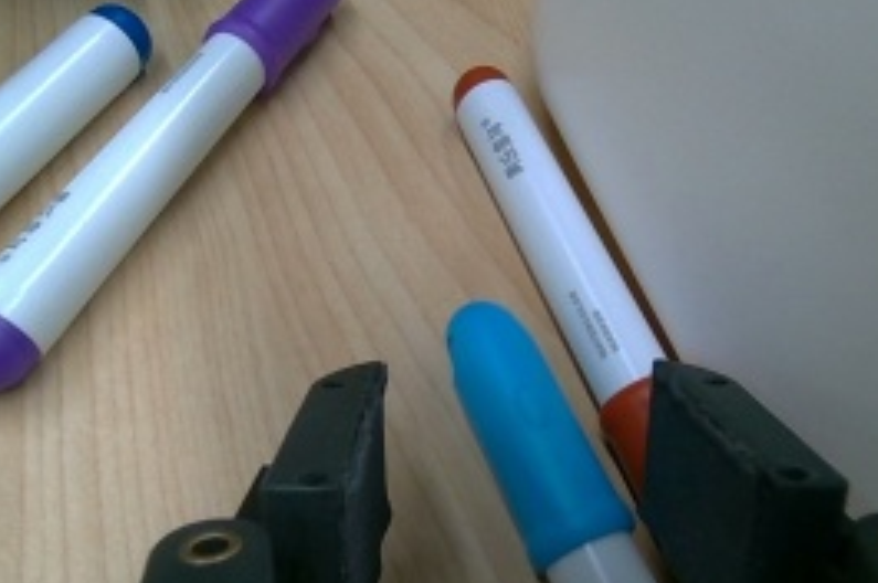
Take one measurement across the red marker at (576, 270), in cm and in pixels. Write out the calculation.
Actual span: about 1.5 cm
Edge pixels: (540, 288), (609, 255)
Span in the image = sqrt((609 - 540)^2 + (288 - 255)^2) = 76 px
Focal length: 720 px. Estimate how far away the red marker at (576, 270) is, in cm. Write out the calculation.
Distance = focal length * actual span / span in the image = 720 * 1.5 / 76 = 14.2 cm
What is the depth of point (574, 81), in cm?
14.9
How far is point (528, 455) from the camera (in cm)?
11.4
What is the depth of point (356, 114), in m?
0.17
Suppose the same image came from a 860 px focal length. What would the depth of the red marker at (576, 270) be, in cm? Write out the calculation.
Distance = focal length * actual span / span in the image = 860 * 1.5 / 76 = 17.0 cm
